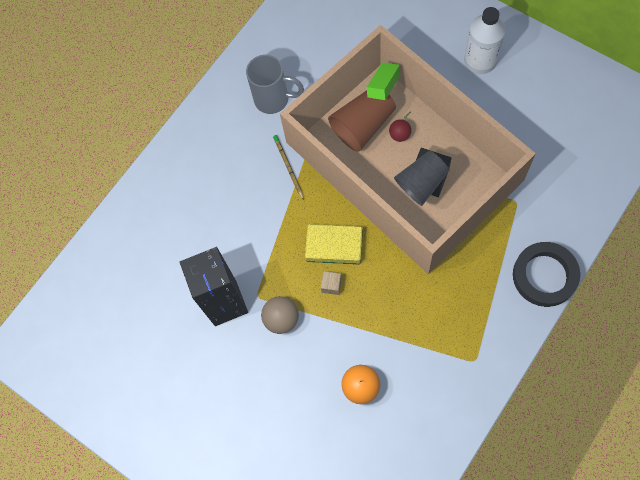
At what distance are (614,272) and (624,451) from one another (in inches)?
17.64

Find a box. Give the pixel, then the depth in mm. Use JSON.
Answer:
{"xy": [213, 286], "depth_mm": 1307}

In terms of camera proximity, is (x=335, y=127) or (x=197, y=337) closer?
(x=197, y=337)

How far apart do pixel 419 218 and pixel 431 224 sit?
0.082 ft

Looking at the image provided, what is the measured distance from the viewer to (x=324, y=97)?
1.555m

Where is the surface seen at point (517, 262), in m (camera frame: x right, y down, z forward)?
(0.354, 0.040, 1.470)

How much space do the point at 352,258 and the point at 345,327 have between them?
12.5 centimetres

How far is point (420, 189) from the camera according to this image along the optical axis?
4.713ft

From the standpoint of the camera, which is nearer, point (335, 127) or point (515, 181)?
point (515, 181)

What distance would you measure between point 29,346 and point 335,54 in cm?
81.7

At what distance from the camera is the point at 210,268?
4.323 ft

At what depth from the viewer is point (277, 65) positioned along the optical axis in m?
1.564

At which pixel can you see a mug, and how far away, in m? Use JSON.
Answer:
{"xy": [266, 75], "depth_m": 1.615}

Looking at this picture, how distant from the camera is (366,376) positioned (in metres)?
1.384

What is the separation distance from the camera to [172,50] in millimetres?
2414

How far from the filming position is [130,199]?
5.199 ft

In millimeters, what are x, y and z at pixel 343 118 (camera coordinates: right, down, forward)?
(43, -224, 1512)

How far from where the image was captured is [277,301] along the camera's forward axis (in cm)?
143.4

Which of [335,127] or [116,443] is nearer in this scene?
[116,443]
